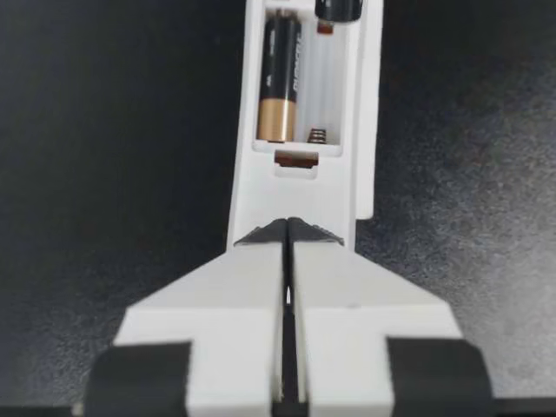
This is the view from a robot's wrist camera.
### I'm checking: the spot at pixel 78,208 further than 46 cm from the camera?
no

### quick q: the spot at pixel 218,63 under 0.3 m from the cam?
yes

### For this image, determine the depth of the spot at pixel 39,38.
Roughly 22.6 cm.

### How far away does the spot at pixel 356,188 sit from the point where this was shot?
Around 21.6 cm.

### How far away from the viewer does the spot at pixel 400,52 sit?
22.5 cm, roughly.

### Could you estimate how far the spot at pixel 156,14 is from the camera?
Depth: 22.8 cm.

